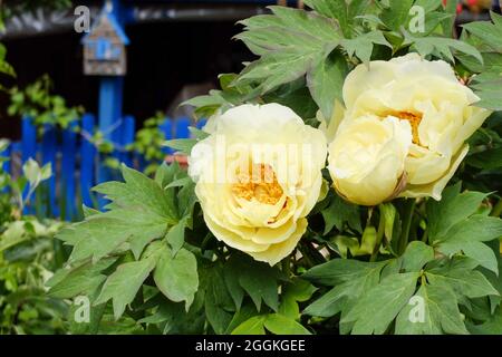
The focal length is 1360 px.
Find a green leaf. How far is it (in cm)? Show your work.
Position in the image: (123, 219)
Edge pixels: (69, 258), (169, 192)
Span in pixels = √((169 − 69)² + (258 − 192)²) = 120 px
Physical span ≈ 14.7 cm
Depth = focal length × physical span / span in pixels = 1360 × 14.7 / 120 = 166.6 cm
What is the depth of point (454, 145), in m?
1.654
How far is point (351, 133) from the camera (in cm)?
164.9
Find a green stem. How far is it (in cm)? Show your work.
Position in the image: (406, 223)
Edge pixels: (402, 253), (412, 199)
Span in pixels = √((412 − 402)² + (253 − 199)²) = 55 px
Physical span ≈ 6.9 cm
Depth = focal length × physical span / span in pixels = 1360 × 6.9 / 55 = 170.6 cm
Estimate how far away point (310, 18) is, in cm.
169.5
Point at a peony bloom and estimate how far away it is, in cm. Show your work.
Position in the image: (259, 179)
Edge pixels: (256, 259), (262, 105)
Span in pixels = √((262 − 256)² + (259 − 105)²) = 154 px
Physical span ≈ 18.6 cm
Depth = focal length × physical span / span in pixels = 1360 × 18.6 / 154 = 164.3 cm
